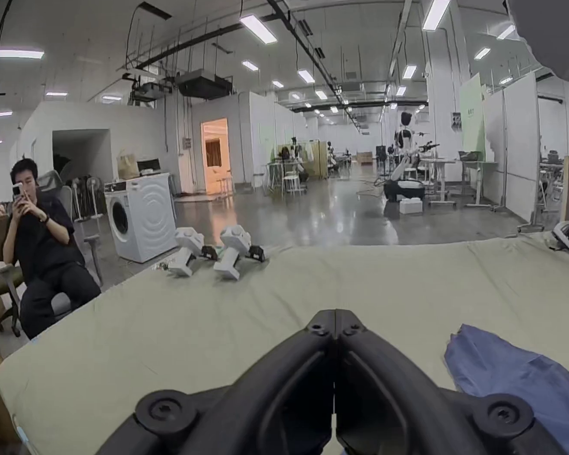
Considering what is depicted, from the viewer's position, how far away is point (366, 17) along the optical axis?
15.337 ft

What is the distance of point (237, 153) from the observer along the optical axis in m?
7.274

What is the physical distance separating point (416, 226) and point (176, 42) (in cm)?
706.0

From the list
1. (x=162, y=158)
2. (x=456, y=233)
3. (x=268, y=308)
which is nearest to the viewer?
(x=268, y=308)

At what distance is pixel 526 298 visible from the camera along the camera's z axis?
41.6cm

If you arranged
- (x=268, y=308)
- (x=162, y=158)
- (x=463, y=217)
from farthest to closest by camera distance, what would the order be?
(x=162, y=158) → (x=463, y=217) → (x=268, y=308)

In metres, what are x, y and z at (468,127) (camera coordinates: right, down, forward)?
(3.105, -1.720, 3.141)

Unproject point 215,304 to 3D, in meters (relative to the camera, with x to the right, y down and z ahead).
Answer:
(-0.214, 0.230, 0.712)

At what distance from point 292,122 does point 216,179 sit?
3.017m

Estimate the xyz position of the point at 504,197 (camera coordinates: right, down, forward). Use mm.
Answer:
(3132, -380, 2512)

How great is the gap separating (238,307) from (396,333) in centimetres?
43.0

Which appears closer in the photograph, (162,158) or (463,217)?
(463,217)

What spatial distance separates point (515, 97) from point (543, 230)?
172.7 centimetres

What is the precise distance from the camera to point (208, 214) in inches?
189.00

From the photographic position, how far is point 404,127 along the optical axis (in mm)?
3574

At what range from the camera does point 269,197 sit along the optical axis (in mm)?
5804

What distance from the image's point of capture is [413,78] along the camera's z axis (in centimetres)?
579.4

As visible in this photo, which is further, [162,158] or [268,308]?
[162,158]

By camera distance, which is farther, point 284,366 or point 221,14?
point 221,14

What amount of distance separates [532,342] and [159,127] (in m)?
8.687

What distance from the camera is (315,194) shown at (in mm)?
5535

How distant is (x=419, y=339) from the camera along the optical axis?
0.438 metres

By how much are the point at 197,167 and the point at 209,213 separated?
11.314 feet
